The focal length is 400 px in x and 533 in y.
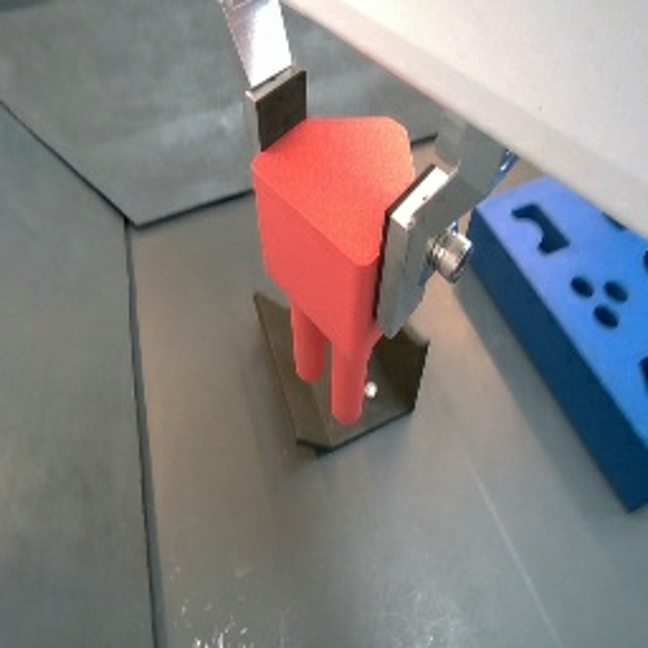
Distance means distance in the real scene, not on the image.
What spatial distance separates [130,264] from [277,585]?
12.05 inches

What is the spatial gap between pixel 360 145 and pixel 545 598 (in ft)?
0.88

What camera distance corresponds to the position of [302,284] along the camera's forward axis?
0.15m

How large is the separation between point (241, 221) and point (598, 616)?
0.42 meters

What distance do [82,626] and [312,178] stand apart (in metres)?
0.24

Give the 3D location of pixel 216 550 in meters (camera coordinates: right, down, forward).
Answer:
(-0.074, 0.126, 0.292)

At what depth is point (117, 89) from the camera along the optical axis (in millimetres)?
447

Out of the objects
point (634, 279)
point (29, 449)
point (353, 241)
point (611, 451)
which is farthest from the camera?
point (634, 279)

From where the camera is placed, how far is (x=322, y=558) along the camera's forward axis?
0.29 metres

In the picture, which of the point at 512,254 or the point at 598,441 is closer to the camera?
the point at 598,441

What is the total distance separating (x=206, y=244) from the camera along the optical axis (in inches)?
17.72

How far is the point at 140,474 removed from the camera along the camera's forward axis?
0.32 meters

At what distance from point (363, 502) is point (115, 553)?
178mm

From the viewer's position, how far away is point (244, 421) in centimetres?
34.2

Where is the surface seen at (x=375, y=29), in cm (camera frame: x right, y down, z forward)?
(1.2, -4.5, 8.0)

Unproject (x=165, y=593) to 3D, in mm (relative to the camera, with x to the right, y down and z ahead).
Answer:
(-108, 144, 279)

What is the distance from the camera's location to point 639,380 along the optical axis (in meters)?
0.29

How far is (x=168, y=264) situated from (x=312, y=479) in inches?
9.73

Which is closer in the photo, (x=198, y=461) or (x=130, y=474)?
(x=130, y=474)

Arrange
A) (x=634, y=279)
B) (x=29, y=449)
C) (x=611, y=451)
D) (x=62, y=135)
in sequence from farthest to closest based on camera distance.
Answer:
(x=62, y=135) → (x=634, y=279) → (x=611, y=451) → (x=29, y=449)

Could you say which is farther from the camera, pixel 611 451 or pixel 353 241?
pixel 611 451

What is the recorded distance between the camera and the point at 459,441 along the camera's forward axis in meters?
0.33

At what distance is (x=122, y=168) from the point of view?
1.490 ft
